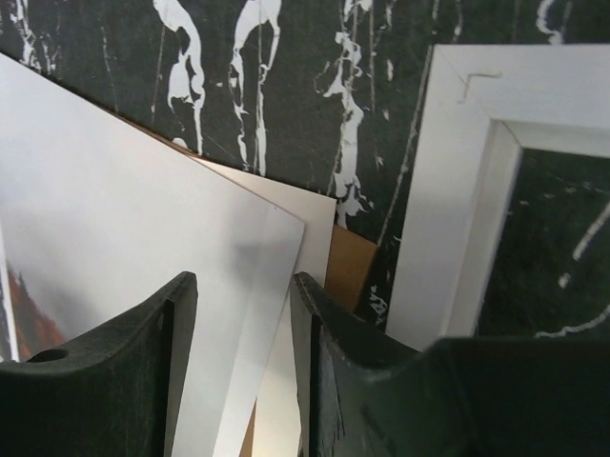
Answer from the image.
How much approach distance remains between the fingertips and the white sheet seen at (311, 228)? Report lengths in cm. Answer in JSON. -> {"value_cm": 1.2}
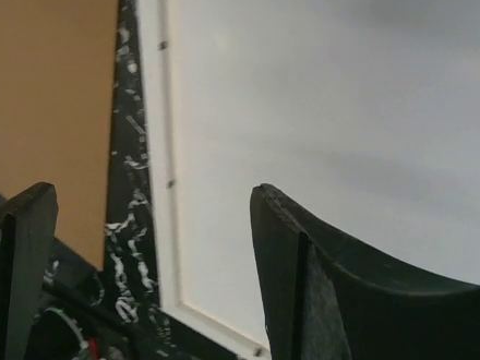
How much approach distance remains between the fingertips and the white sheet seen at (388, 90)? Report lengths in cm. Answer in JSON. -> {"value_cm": 7.5}
